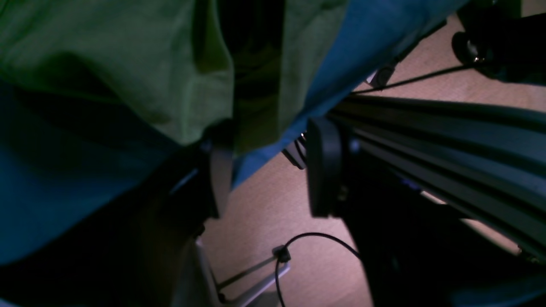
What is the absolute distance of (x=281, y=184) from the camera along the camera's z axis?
97.6cm

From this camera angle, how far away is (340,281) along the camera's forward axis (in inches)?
45.66

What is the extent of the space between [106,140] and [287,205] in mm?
912

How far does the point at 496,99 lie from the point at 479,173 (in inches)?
47.17

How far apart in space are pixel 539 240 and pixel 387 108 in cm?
16.1

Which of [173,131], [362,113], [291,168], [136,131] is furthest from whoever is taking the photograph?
[291,168]

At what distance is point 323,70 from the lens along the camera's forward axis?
0.481 feet

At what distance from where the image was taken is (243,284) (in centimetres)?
109.4

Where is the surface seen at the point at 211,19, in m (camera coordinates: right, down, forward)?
(-0.030, -0.062, 0.104)

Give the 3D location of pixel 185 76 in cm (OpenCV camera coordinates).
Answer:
(-4.3, -3.7, 10.8)

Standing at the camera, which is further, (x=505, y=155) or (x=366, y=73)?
(x=366, y=73)

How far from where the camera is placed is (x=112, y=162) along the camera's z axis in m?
0.14

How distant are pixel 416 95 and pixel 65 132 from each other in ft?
3.47

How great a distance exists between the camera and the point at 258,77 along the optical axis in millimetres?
132

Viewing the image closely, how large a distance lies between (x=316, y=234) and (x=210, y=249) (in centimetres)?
48.0

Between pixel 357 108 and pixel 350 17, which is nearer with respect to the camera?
pixel 350 17

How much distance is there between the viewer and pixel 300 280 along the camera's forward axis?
1.13 meters

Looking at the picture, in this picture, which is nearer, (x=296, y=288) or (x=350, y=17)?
(x=350, y=17)

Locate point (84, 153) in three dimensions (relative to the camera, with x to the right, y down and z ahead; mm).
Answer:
(-115, -2, 136)

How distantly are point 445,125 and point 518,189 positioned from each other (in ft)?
0.23

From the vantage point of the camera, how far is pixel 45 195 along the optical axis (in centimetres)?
14.1

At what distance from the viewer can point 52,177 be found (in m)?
0.14

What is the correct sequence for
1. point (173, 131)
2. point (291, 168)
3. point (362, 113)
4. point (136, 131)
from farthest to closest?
point (291, 168)
point (362, 113)
point (136, 131)
point (173, 131)
